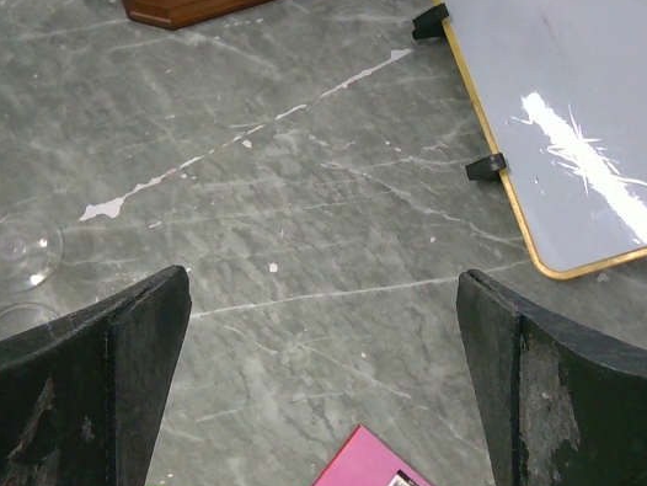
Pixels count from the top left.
Prompt: Figure out the depth difference between the surface at (180,16) and the closer surface at (140,438)
A: 33 cm
B: 61 cm
Response: A

Prompt: Find the distance between the surface at (361,87) and the camera.
A: 43 cm
B: 85 cm
C: 22 cm
Response: A

Prompt: What's the camera depth reading for the surface at (544,43)?
A: 17 cm
B: 77 cm
C: 37 cm
Response: C

